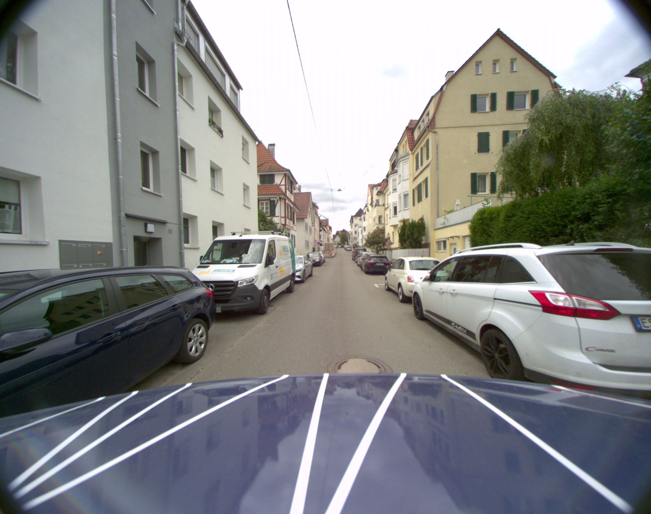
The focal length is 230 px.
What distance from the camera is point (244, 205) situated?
47.3 ft

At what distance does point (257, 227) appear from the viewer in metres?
15.6

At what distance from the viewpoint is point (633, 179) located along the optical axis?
4707mm

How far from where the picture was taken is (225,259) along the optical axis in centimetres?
755

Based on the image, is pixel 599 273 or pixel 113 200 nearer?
pixel 599 273

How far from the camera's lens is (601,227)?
19.4 ft

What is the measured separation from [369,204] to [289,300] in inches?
2225

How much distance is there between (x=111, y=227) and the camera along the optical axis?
18.7 ft

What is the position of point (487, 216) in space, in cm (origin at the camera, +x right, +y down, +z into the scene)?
(729, -194, 1038)

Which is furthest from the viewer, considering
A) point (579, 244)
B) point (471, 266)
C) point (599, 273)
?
point (579, 244)

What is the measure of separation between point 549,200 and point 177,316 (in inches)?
411

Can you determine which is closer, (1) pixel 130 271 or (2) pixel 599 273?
(2) pixel 599 273

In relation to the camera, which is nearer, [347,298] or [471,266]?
[471,266]

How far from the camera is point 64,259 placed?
472 centimetres

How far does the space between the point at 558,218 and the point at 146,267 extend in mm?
12765

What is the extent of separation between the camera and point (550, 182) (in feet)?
29.1

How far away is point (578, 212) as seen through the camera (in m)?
6.30

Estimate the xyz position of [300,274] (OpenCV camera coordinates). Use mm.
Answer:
(-1356, 788, 11819)

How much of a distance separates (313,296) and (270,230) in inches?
389

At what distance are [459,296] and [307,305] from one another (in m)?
4.90

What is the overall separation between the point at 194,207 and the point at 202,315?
6.73 meters

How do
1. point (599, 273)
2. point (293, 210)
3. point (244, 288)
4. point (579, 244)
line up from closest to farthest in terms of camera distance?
point (599, 273)
point (244, 288)
point (579, 244)
point (293, 210)

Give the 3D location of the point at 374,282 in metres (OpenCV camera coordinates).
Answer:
(2.71, 1.28, 12.95)
